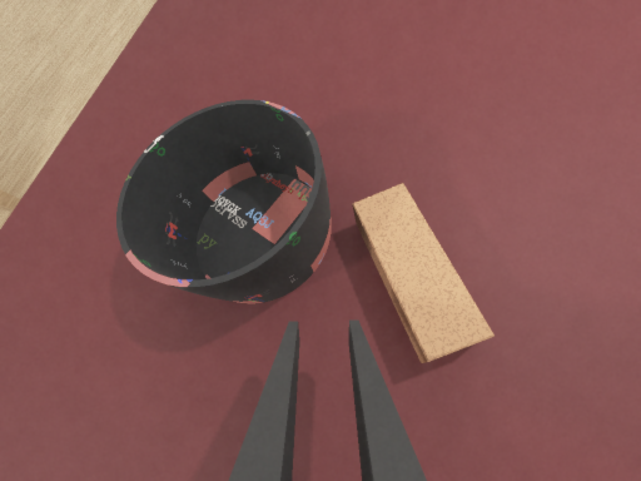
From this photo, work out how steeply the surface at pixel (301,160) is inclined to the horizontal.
84°
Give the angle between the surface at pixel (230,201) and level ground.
0°
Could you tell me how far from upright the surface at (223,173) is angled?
7°
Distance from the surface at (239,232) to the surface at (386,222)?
10.6 cm
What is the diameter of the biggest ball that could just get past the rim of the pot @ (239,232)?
10.9 cm
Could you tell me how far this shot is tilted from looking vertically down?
26°
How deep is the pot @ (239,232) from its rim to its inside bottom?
6.2 cm
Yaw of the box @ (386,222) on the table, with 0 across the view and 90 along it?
71°
